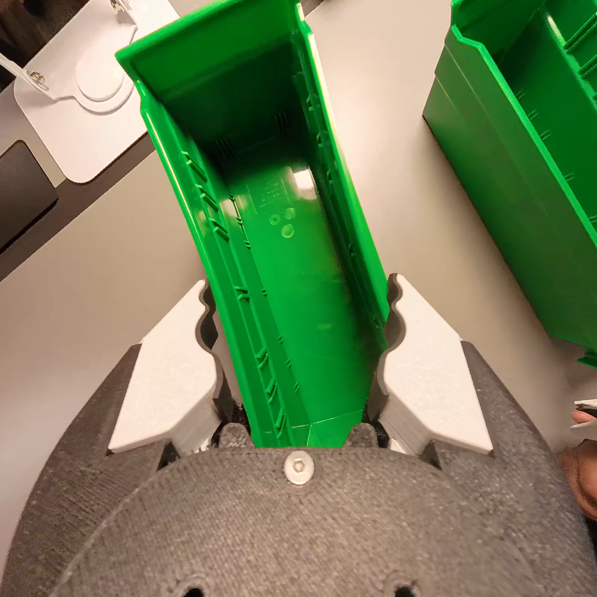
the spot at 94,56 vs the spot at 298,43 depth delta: 14.7 cm
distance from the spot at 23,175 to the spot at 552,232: 57.6 cm
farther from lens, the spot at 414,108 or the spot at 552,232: the spot at 414,108
